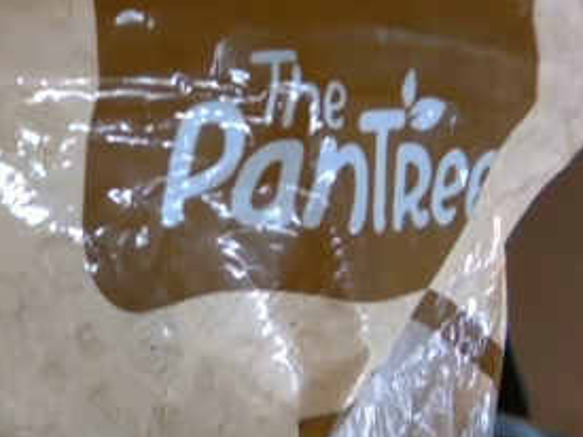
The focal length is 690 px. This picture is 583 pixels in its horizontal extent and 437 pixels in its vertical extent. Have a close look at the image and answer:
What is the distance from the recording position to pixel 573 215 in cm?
92.3

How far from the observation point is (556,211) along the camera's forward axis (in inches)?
36.58

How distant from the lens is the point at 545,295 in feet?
3.114

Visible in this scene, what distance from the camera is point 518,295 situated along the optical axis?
96.1 centimetres

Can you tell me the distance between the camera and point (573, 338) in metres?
0.942

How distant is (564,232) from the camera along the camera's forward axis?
0.931 m
